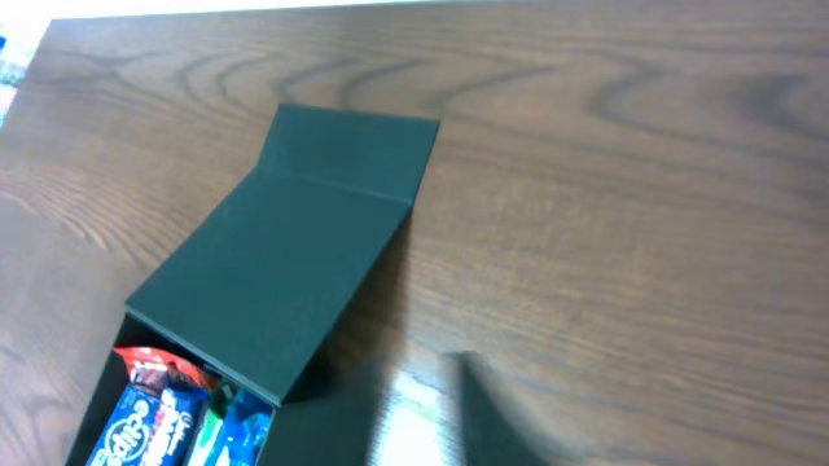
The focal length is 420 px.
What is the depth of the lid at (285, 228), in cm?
36.4
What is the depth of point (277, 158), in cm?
44.5
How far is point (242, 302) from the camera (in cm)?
33.5
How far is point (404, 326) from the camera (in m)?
0.334
